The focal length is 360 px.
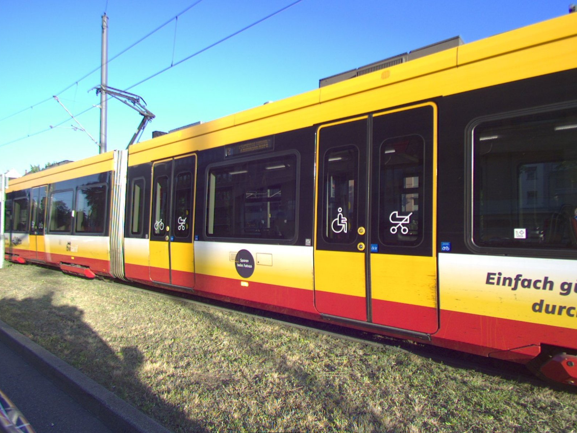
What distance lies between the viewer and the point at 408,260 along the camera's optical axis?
379 cm

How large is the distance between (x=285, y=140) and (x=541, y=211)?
3.10m

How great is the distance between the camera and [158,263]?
6.91 m

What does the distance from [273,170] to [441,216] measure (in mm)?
4826

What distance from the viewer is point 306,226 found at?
4.71m

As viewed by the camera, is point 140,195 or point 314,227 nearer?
point 314,227

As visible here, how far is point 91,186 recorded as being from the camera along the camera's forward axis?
29.9 ft

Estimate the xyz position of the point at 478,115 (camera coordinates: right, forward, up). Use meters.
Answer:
(1.80, 3.47, 0.94)

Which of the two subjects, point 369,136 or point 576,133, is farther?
point 576,133

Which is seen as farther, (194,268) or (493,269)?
(194,268)

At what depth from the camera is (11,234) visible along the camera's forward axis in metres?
13.3

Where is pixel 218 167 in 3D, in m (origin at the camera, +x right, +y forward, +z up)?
(-1.14, 5.86, 0.78)

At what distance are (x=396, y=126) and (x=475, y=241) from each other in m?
1.38

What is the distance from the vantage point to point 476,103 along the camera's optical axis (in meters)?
3.44

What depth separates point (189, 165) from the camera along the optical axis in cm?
626

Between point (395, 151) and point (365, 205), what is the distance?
1165 mm

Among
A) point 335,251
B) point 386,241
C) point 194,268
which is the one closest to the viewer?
point 386,241

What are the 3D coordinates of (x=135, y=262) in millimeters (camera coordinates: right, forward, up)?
(-3244, 7549, -953)

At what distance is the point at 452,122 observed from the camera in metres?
3.61

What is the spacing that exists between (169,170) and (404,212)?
4.76m

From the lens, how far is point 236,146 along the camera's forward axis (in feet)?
18.8

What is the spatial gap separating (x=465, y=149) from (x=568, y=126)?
7.50ft

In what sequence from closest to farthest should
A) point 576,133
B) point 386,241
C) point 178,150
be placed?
point 386,241
point 576,133
point 178,150
